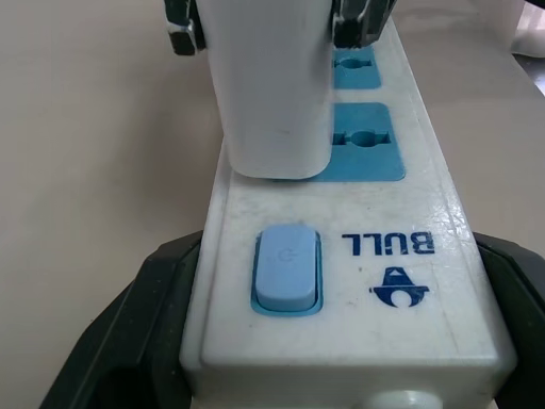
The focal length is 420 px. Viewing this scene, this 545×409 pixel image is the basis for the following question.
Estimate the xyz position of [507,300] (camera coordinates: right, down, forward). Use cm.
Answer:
(4.3, 1.8, 7.4)

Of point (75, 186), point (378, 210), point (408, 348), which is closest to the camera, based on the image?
point (408, 348)

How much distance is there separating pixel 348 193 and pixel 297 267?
2.7cm

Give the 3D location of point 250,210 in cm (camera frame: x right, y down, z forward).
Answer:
(-0.5, 0.1, 9.5)

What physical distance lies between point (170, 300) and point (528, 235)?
0.363 ft

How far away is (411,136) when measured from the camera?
11.2 cm

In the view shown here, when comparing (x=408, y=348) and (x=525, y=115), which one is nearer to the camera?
(x=408, y=348)

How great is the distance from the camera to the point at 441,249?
0.08m

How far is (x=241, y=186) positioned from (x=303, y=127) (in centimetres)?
2.3

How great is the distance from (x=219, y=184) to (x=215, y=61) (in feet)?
0.11

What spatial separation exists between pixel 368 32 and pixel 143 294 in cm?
5.9

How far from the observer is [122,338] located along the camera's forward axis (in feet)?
0.21

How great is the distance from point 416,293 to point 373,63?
0.09 meters

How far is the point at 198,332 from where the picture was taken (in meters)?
0.07

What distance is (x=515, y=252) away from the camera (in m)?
0.08

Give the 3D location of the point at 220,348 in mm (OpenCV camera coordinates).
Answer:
(-9, 24, 70)

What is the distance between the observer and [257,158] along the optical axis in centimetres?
9.2

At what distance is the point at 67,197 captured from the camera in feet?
0.47

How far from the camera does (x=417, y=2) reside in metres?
0.25

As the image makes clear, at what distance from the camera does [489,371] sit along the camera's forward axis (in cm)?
6.8

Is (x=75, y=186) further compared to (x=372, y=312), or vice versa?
(x=75, y=186)

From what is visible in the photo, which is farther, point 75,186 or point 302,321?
point 75,186

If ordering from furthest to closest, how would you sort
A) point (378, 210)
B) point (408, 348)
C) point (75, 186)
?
point (75, 186) → point (378, 210) → point (408, 348)
